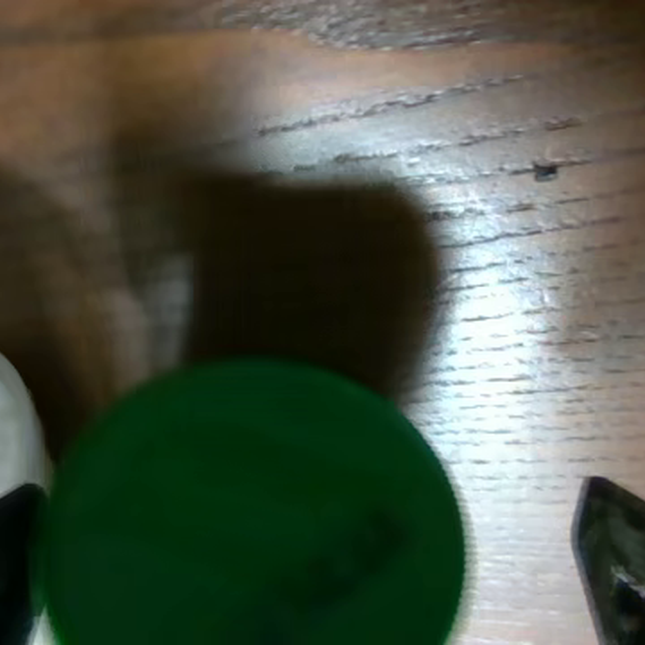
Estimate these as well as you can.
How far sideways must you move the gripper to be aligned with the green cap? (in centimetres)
0.6 cm left, more or less.
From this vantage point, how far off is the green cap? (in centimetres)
7.7 cm, roughly.
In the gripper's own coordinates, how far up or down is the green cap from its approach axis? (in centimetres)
1.4 cm up.
